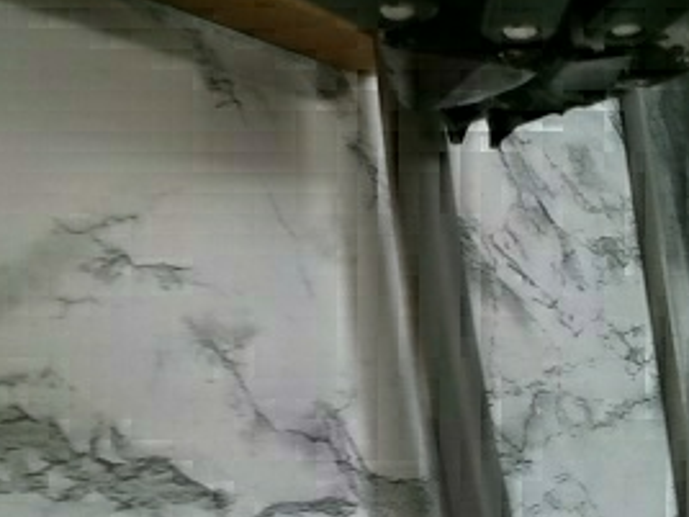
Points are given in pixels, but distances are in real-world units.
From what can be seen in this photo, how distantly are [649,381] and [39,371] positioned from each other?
0.790ft

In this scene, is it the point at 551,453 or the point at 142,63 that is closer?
the point at 142,63

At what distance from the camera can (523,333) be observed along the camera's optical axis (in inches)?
10.65

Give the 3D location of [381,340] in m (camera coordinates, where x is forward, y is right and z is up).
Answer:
(0.227, 0.011, -0.024)

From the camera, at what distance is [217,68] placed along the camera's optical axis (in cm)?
20.6

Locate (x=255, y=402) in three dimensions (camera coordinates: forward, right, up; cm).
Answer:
(19.7, -2.2, -3.6)

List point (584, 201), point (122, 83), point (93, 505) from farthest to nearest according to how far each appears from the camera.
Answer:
point (584, 201) → point (122, 83) → point (93, 505)

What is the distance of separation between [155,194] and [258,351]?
46mm

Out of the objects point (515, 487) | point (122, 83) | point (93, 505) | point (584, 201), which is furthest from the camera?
point (584, 201)

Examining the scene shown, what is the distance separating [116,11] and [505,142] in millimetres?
145

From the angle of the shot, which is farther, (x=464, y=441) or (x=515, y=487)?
(x=515, y=487)

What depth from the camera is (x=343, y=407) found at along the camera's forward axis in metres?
0.215

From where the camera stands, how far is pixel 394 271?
0.235 meters

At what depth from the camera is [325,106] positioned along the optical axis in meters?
0.228

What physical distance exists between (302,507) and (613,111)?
0.219m

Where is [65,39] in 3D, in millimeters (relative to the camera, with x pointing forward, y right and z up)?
(181, -63, 50)

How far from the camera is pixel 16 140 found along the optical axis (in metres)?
0.169

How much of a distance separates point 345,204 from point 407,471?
0.257 feet

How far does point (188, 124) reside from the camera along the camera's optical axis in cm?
19.8

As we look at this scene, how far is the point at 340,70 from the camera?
23.4 cm

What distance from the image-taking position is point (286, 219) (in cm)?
21.2

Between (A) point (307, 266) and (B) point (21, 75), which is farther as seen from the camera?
(A) point (307, 266)

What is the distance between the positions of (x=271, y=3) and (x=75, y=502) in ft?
0.413
